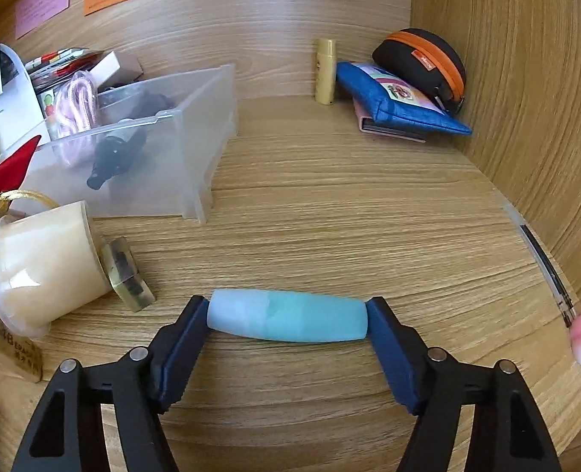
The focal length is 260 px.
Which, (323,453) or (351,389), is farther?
(351,389)

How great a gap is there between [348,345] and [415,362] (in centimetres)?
4.5

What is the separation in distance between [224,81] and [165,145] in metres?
0.113

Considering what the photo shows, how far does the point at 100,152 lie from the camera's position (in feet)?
0.416

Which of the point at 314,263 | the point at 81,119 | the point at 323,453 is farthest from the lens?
the point at 81,119

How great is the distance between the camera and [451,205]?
0.189 metres

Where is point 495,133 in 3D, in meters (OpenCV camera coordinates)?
(0.219, -0.109, 0.202)

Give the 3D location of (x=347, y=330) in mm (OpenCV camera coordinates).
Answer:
(25, 41, 106)

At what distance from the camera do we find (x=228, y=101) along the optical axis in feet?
0.742

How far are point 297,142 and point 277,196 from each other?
94 millimetres

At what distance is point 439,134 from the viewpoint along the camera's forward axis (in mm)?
300

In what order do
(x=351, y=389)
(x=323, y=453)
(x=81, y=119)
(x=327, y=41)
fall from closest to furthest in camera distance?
(x=323, y=453)
(x=351, y=389)
(x=81, y=119)
(x=327, y=41)

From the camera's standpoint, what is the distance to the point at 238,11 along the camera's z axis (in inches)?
10.69

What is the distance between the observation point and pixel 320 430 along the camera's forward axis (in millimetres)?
84

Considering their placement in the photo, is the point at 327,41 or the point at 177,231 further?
the point at 327,41

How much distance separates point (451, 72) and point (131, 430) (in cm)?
35.0

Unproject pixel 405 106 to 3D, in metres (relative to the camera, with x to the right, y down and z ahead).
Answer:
(0.113, -0.126, 0.219)

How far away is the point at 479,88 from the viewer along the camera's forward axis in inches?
8.10

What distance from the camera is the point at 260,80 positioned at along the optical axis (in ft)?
1.167

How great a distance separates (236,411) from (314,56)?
42.9 centimetres

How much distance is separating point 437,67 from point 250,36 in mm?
262

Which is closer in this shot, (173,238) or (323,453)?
(323,453)

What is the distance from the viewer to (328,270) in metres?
0.143
